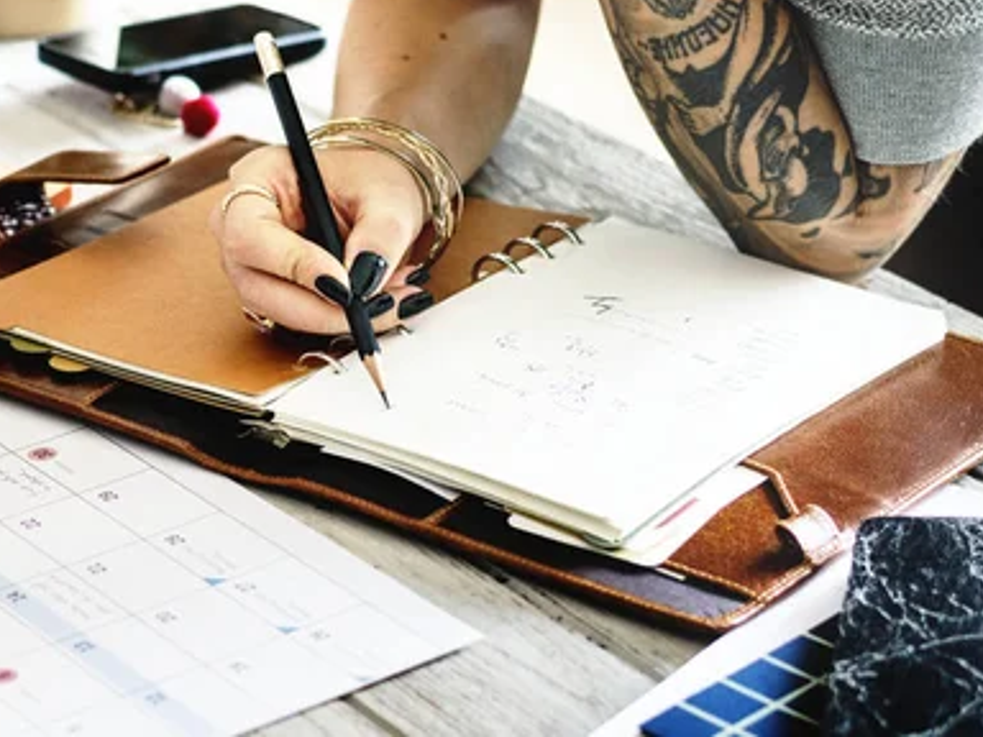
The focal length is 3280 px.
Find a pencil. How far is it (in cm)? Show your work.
Location: (316, 198)
Edges: (259, 34), (387, 405)
Apparent span = √((387 − 259)² + (405 − 34)²) = 392 px
Physical span ≈ 12.9 cm
Distance from the camera = focal length × physical span / apparent span = 3280 × 12.9 / 392 = 107.9 cm
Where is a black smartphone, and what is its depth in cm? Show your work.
Location: (180, 49)
Edges: (42, 60), (323, 34)
Apparent span = √((323 − 42)² + (60 − 34)²) = 282 px
Physical span ≈ 11.0 cm
Distance from the camera = focal length × physical span / apparent span = 3280 × 11.0 / 282 = 127.9 cm
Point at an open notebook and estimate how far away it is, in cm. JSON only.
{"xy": [508, 367], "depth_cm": 103.7}
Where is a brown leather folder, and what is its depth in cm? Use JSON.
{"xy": [684, 589], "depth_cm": 95.6}
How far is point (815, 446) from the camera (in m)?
1.01
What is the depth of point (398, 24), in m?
1.24
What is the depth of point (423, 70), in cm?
121.4
